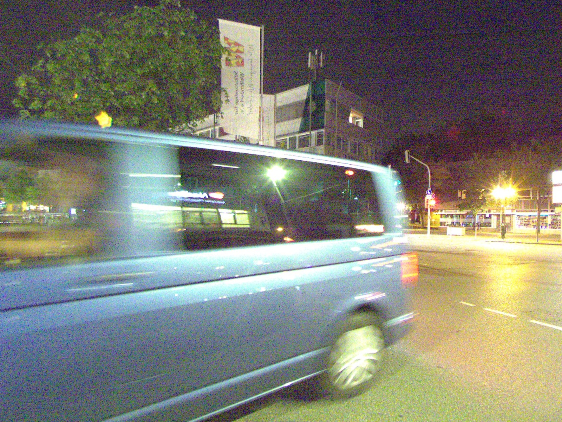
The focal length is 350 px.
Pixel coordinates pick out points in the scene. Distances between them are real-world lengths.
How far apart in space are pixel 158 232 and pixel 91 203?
451 millimetres

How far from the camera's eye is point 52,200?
1605mm

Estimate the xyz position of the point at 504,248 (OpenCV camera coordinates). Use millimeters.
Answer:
(11333, 1823, 17252)

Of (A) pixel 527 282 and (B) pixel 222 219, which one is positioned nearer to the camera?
(B) pixel 222 219

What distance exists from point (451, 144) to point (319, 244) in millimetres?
72921

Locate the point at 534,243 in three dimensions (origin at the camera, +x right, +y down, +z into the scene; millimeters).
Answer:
(15325, 1905, 20569)

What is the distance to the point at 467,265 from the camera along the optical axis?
35.3ft

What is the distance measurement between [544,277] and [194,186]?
9.69 metres

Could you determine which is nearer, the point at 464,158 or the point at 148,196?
the point at 148,196

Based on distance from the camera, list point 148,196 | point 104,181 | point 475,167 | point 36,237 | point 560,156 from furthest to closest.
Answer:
point 475,167, point 560,156, point 148,196, point 104,181, point 36,237

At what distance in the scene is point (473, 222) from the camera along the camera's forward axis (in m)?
44.7

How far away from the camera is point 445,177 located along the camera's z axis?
174 feet

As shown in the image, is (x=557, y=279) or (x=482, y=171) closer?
(x=557, y=279)

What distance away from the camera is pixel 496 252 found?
15.4 m

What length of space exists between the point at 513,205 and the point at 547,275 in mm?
46370

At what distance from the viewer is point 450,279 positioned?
8314mm

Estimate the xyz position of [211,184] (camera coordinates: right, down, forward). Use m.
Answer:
(-0.42, -0.15, 2.07)

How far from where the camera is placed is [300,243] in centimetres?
237

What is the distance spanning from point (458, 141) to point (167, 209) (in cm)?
7116

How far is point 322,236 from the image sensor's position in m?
2.53

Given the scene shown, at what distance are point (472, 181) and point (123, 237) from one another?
4658 centimetres

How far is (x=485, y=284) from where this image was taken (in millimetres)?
7527

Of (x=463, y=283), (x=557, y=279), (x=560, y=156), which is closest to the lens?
(x=463, y=283)
